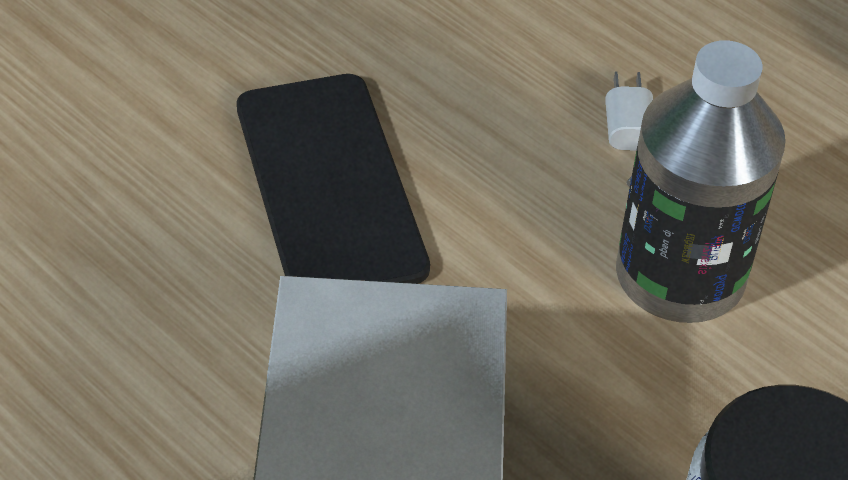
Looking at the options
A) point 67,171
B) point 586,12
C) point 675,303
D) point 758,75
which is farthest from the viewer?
point 586,12

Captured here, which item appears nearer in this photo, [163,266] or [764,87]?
[163,266]

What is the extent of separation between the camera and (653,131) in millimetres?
812

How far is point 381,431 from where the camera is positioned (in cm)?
72.7

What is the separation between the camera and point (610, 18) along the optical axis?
1021 mm

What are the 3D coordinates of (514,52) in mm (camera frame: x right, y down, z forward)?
(52, -108, 1000)

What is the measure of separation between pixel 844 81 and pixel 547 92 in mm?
171

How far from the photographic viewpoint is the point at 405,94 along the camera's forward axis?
0.98 meters

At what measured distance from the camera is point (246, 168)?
3.071 ft

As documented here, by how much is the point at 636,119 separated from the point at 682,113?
0.470 feet

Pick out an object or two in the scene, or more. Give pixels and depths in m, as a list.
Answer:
- bottle (700,189): 0.802 m

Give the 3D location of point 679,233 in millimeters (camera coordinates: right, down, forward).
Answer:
(122, -3, 829)

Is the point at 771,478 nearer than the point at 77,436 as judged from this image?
Yes

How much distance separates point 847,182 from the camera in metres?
0.94

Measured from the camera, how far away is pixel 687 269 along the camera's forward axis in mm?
846

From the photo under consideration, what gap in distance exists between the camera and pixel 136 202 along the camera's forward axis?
3.011 feet

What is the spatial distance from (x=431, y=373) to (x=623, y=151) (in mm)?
255

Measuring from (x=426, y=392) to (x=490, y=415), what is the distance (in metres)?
0.03
